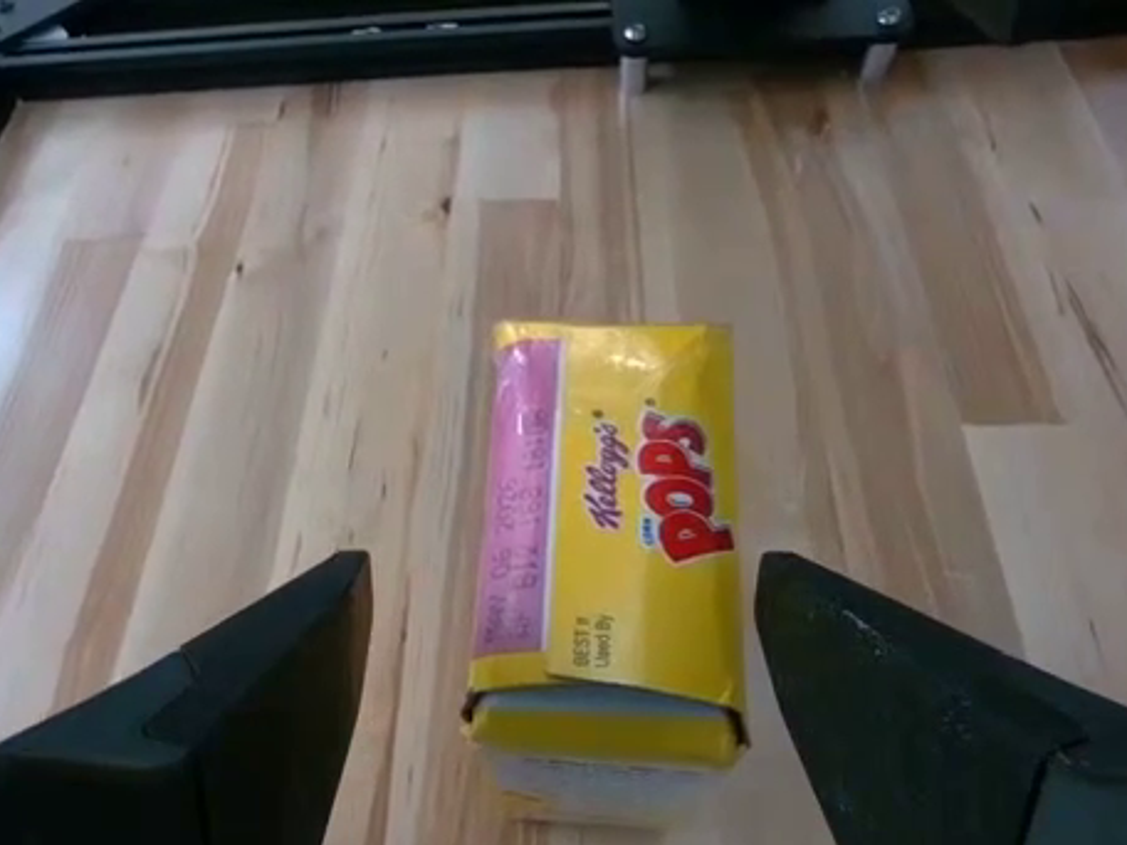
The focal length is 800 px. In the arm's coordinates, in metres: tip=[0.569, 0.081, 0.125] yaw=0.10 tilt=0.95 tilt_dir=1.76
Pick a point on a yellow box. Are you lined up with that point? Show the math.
Yellow box: at (604, 705)
Where the gripper would land, going straight down: (576, 593)
Error right in the picture ≈ 0.003 m
Error up in the picture ≈ -0.013 m
Picture right, in the arm's axes = (cos(yaw), sin(yaw)) = (cos(0.10), sin(0.10)) = (0.995, 0.100)
Picture up, in the arm's axes = (-sin(yaw), cos(yaw)) = (-0.100, 0.995)
Move = error right × picture right + error up × picture up = 0.003 × (0.995, 0.100) + (-0.013) × (-0.100, 0.995) = (0.004, -0.013) m
New position = tip + move = (0.569, 0.081) + (0.004, -0.013) = (0.573, 0.068) m
Length of the move = √(0.004² + (-0.013)²) = 0.014 m
Lined up (within 0.02 m)? 0.014 < 0.02, so yes
